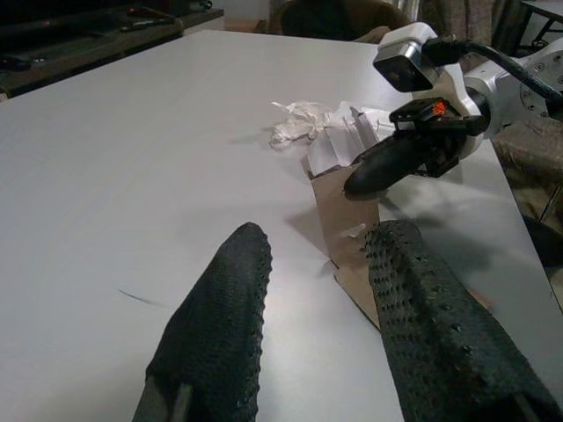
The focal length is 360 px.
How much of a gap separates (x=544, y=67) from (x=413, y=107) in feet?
0.320

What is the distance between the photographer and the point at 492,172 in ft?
1.321

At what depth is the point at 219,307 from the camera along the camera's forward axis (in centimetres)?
6.5

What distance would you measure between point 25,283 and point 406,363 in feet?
0.905

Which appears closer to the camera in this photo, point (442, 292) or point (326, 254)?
point (442, 292)

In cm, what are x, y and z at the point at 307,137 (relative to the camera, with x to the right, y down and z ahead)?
(2.7, -9.5, 44.6)

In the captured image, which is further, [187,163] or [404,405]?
[187,163]

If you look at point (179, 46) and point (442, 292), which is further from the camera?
point (179, 46)

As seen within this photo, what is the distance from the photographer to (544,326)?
239mm

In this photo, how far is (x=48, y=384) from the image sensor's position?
0.644 feet

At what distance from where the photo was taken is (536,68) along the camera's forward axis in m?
0.274

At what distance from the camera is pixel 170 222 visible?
1.010ft

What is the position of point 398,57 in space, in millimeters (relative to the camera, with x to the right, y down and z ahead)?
(80, -111, 251)

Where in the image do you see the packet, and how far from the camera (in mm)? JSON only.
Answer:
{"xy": [347, 229], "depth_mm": 282}

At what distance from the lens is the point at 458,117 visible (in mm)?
271

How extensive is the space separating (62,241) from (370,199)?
248mm

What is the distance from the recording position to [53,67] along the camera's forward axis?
96.3 cm

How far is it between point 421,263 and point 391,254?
11 mm
